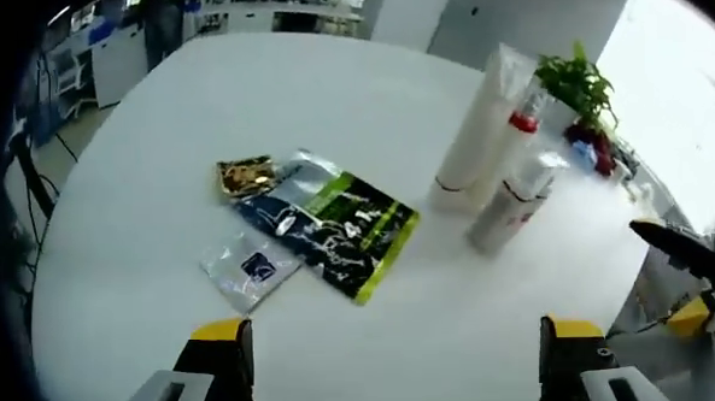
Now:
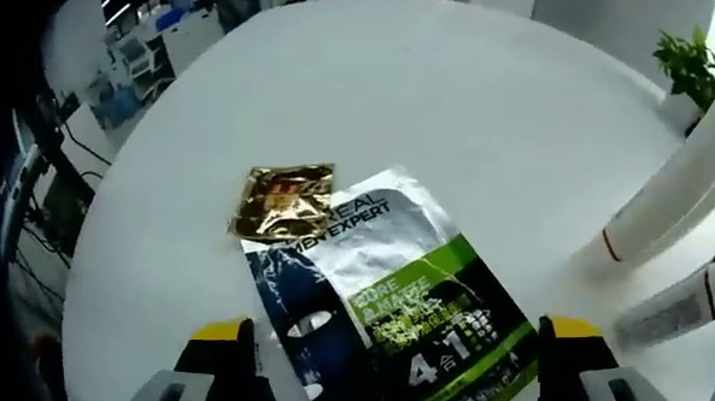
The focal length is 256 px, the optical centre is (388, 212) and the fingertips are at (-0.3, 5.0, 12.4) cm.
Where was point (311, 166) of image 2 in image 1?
[255, 157]
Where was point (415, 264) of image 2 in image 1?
[327, 187]
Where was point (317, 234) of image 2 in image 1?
[272, 186]
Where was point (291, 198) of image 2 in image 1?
[249, 173]
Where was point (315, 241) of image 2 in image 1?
[271, 189]
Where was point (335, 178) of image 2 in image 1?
[272, 160]
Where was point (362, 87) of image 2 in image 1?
[283, 109]
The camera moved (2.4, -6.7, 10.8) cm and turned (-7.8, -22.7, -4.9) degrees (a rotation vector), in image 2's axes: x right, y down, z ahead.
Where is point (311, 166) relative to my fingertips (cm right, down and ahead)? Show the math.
Match in image 1: (255, 157)
Lens distortion: too large to triangulate
Depth by eye ≈ 17.4 cm
Right of the camera ≈ -5.5 cm
Down from the camera ≈ -3.3 cm
Offset = (right, down, depth) − fingertips = (-5.5, -3.3, 17.4) − (-0.3, 5.0, 12.4) = (-5.2, -8.3, 5.0) cm
If I closed now, would that point be between the fingertips? no
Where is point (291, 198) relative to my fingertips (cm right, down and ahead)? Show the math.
Match in image 1: (249, 173)
Lens distortion: too large to triangulate
Depth by eye ≈ 15.7 cm
Right of the camera ≈ -6.3 cm
Down from the camera ≈ -0.9 cm
Offset = (right, down, depth) − fingertips = (-6.3, -0.9, 15.7) − (-0.3, 5.0, 12.4) = (-6.0, -5.9, 3.3) cm
If I closed now, would that point be between the fingertips? no
